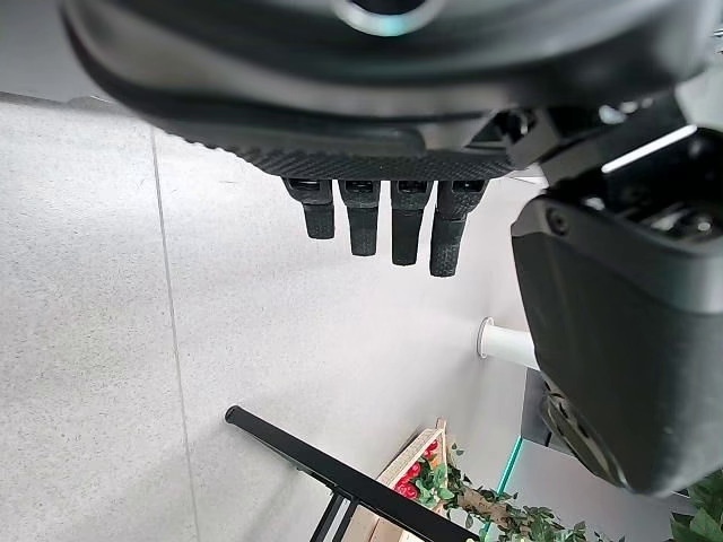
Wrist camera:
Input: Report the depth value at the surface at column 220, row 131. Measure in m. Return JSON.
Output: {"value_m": 0.057}
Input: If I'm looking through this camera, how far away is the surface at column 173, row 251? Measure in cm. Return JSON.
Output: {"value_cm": 54.3}
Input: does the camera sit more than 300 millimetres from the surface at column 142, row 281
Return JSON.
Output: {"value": true}
